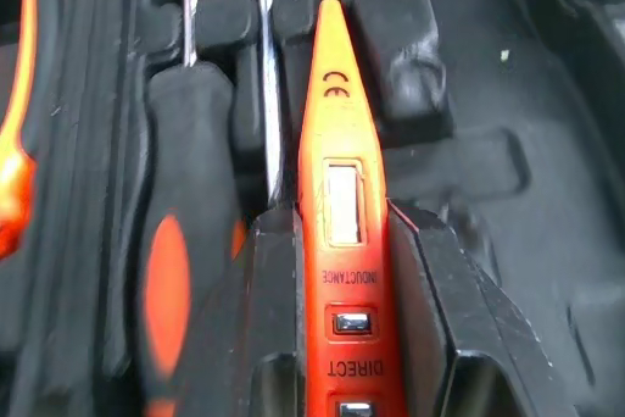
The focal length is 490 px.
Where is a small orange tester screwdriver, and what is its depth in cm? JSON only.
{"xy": [355, 392], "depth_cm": 7.7}
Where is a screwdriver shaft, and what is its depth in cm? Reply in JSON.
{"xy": [271, 93], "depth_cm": 13.0}
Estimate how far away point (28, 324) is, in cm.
10.4
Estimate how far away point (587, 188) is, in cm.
11.7
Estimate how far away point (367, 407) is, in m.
0.077
